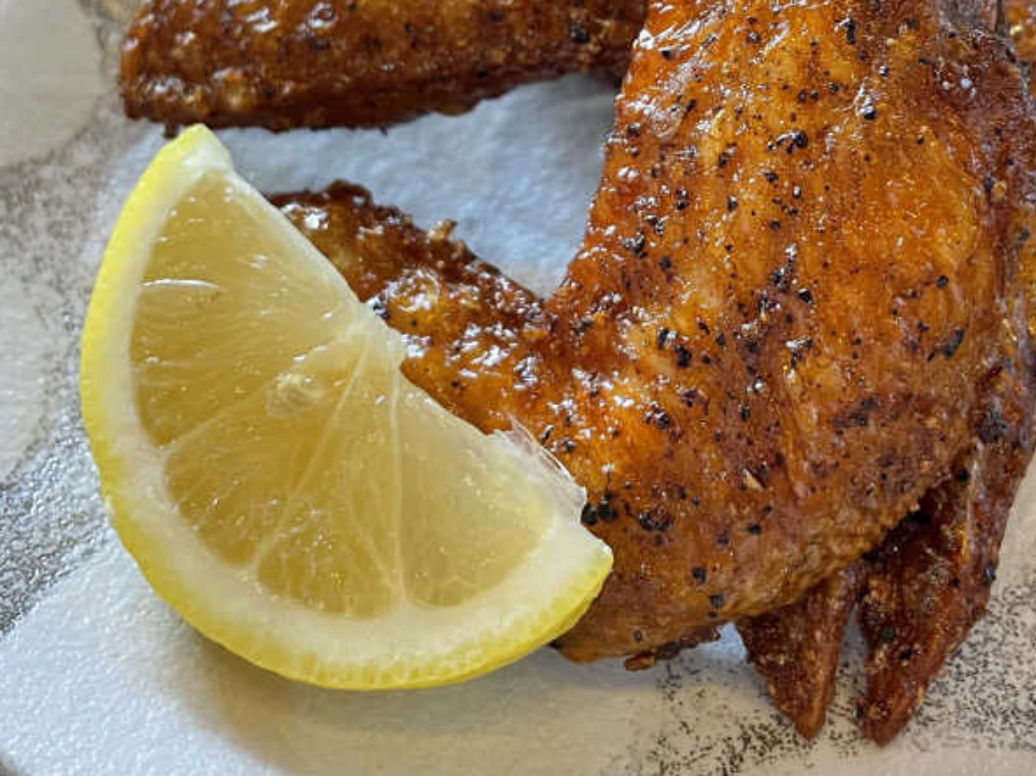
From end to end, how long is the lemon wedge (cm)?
About 6.7 centimeters.
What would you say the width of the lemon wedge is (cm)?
About 3.9 centimeters.
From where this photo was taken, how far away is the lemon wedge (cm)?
About 30.7 centimeters.
